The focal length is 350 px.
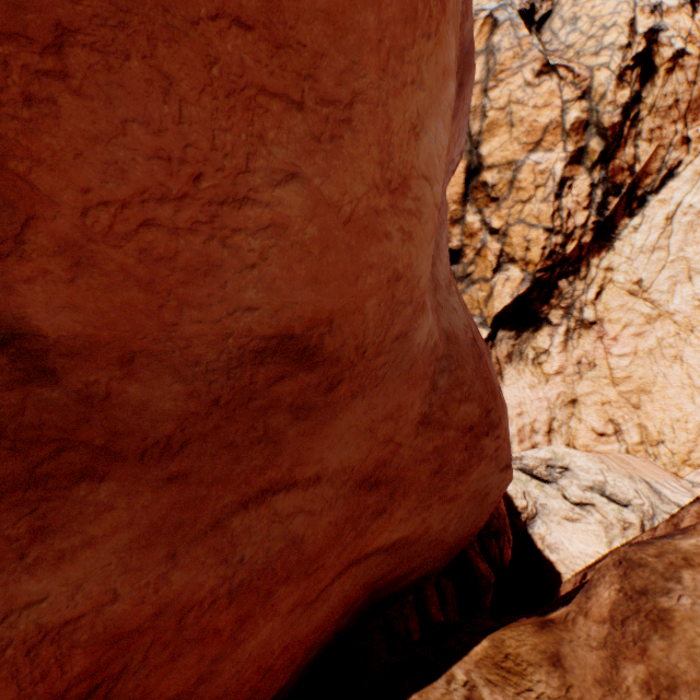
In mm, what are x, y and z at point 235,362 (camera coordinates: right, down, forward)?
(-515, 57, 1577)

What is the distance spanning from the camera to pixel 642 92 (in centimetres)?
1653

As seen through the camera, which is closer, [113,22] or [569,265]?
[113,22]

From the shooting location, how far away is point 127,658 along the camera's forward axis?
1525 mm

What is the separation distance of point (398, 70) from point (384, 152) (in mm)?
299

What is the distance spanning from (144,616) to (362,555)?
1909 millimetres

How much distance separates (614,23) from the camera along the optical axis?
15.7m

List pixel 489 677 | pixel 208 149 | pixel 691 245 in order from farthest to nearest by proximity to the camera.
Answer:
pixel 691 245 → pixel 489 677 → pixel 208 149

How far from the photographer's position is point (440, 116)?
178 cm

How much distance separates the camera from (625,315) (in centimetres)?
1889

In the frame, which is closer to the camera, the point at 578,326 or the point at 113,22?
the point at 113,22

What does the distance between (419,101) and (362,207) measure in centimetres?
57

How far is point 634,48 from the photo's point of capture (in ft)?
51.5

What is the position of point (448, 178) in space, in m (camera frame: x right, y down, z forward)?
(1.18, -2.05, 4.19)

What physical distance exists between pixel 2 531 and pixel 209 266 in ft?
3.59

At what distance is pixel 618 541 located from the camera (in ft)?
46.8

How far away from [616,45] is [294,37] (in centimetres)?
2274

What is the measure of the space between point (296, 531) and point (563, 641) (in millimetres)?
3178

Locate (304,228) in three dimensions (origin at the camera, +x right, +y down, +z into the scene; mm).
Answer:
(-186, -501, 1437)

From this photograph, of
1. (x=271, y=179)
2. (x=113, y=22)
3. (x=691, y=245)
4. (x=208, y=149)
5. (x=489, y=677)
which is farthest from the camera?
(x=691, y=245)

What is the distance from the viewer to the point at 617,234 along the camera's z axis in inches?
741

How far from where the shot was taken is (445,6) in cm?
158
